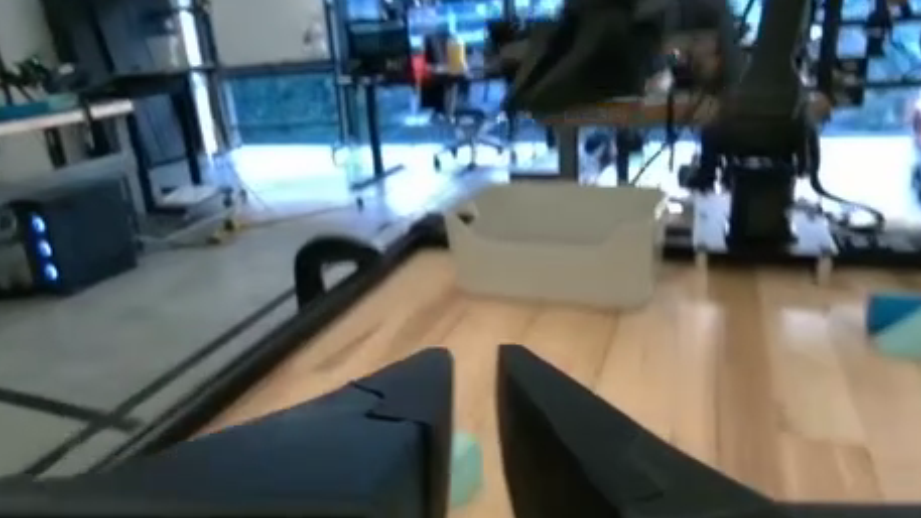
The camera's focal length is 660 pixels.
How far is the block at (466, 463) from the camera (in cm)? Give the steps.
Real span ~ 3.8 cm
Opposite edges: (466, 434), (466, 502)
Span in pixels = 502 - 434 = 68 px
Distance from the camera = focal length * real span / span in pixels = 660 * 3.8 / 68 = 36.9 cm
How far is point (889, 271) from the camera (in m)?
0.598
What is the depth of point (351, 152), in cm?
488.1
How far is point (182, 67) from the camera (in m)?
4.334
